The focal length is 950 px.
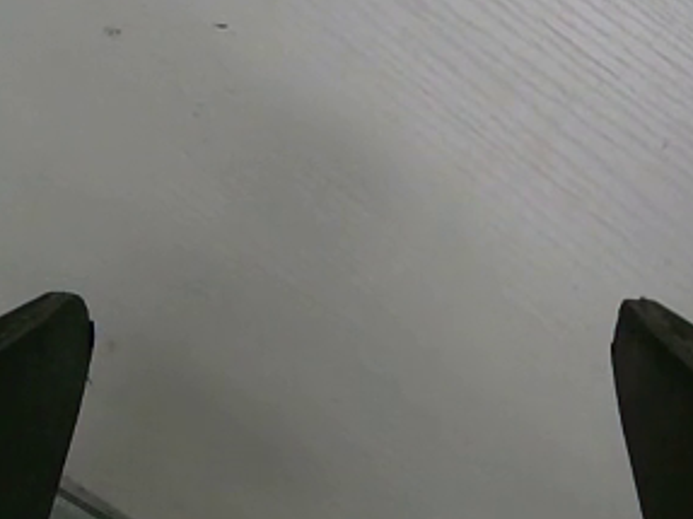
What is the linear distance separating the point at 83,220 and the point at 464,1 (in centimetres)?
14.7

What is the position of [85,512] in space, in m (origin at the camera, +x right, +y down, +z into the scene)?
(-0.090, 0.088, 0.337)

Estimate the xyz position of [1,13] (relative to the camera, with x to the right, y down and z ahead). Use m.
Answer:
(-0.112, -0.080, 0.309)

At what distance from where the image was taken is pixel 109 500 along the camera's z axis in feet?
1.10

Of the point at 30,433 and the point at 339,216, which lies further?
the point at 339,216

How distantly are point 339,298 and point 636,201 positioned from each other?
10.7 centimetres

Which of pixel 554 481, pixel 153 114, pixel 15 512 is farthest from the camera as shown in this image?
pixel 554 481

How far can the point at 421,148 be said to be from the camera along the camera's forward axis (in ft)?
1.04

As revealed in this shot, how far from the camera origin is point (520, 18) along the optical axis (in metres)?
0.31

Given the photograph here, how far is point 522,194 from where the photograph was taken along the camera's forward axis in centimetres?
32.0

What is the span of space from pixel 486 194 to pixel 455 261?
2.5 cm

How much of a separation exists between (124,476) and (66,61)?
5.60 inches

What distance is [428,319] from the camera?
1.070 feet

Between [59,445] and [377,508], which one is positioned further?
[377,508]

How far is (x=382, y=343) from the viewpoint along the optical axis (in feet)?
1.07

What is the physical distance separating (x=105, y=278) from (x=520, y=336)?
0.14 metres

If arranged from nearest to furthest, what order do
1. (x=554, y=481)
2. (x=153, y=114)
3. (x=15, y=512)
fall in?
(x=15, y=512), (x=153, y=114), (x=554, y=481)

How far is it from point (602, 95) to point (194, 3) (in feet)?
0.46

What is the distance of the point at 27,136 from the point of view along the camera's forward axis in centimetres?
31.5

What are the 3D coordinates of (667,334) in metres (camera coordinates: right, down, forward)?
(0.042, 0.010, 0.124)

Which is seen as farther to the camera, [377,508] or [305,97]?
[377,508]

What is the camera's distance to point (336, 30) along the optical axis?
0.31 metres

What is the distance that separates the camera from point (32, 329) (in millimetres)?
130
